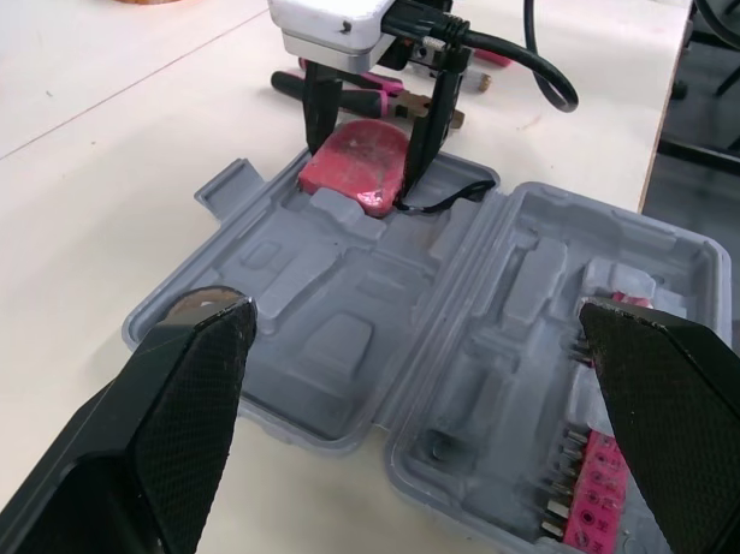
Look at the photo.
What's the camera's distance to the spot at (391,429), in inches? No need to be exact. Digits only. 7
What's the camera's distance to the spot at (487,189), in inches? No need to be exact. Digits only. 11
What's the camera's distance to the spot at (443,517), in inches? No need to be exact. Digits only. 6
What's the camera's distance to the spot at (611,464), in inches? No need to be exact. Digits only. 7
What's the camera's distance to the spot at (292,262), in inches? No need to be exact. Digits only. 10
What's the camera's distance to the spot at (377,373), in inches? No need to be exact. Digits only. 8
